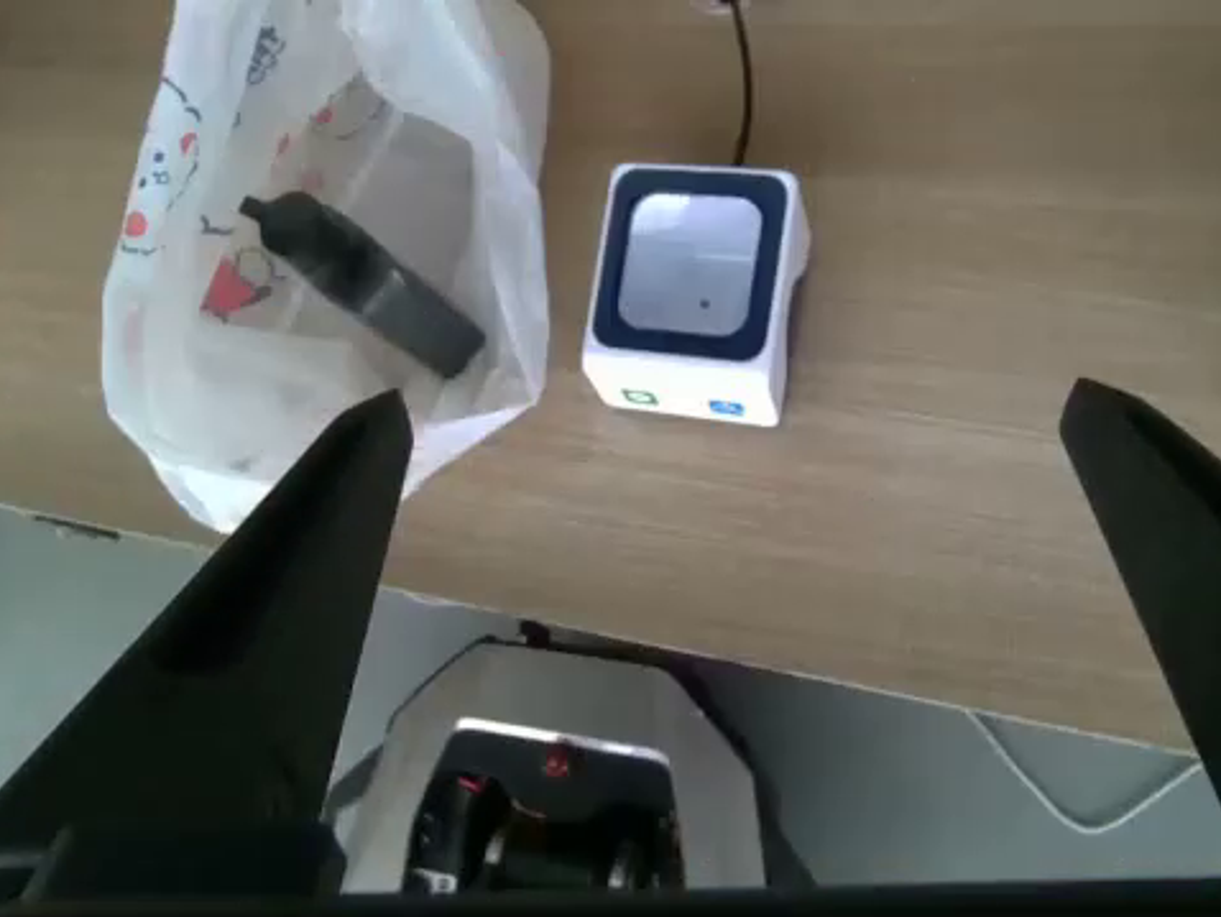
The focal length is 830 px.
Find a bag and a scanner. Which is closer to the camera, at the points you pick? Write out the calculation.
Bag: at (466, 103), depth ≈ 43.6 cm
Scanner: at (696, 289), depth ≈ 39.1 cm
Comparison: 39.1 < 43.6
Answer: scanner
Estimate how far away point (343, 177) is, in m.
0.52
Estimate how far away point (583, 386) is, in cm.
45.7
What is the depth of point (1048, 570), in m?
0.39
